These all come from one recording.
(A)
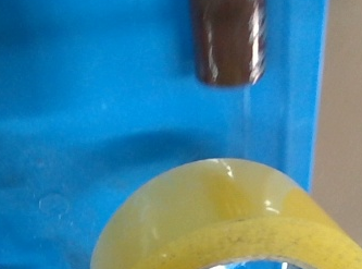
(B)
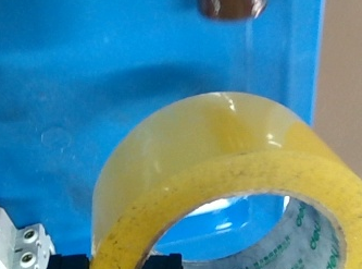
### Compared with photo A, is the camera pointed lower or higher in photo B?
Lower

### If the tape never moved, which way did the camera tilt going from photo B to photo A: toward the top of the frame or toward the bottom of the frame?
Toward the top of the frame

